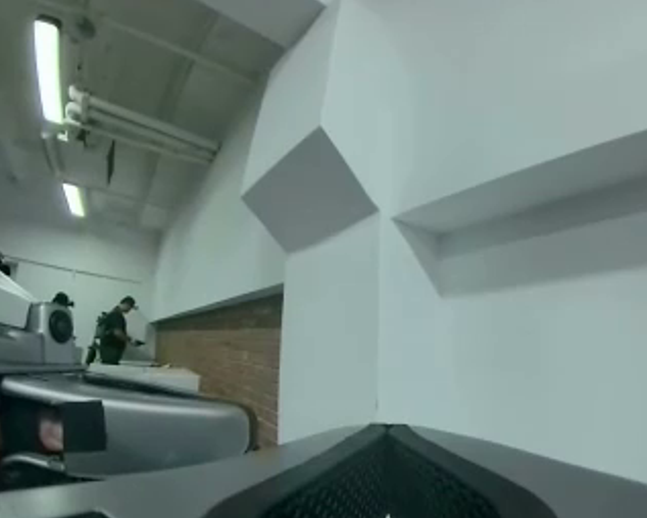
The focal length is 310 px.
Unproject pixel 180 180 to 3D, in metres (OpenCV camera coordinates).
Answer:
(-1.617, -0.870, 3.431)

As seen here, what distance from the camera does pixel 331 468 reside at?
2.99 inches

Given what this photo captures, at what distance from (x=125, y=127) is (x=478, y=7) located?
8.252ft

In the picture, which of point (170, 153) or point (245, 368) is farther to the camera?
point (170, 153)

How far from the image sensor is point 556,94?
35.3cm

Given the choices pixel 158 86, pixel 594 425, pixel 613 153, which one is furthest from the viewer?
pixel 158 86

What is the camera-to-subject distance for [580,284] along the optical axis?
40.1 centimetres

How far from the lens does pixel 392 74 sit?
71.2 centimetres

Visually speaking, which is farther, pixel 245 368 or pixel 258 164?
pixel 245 368

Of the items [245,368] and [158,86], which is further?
[158,86]

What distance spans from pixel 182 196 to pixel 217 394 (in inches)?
101.67

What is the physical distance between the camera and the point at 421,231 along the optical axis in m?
0.66

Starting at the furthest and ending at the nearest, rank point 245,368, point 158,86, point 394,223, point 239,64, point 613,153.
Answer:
point 158,86 → point 239,64 → point 245,368 → point 394,223 → point 613,153

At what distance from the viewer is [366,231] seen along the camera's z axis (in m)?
0.62

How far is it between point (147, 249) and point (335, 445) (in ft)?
17.32

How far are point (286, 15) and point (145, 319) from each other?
4.74 m

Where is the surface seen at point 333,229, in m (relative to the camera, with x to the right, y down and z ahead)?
(0.022, -0.068, 0.717)

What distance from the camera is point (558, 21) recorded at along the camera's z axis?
0.36 meters

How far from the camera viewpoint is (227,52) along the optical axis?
1.91m

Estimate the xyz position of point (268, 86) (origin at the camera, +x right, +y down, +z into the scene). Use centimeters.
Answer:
(-20.0, -56.5, 97.5)

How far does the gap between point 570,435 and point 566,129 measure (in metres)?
0.50

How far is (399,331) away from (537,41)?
0.59 meters

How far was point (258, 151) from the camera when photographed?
84.1 cm
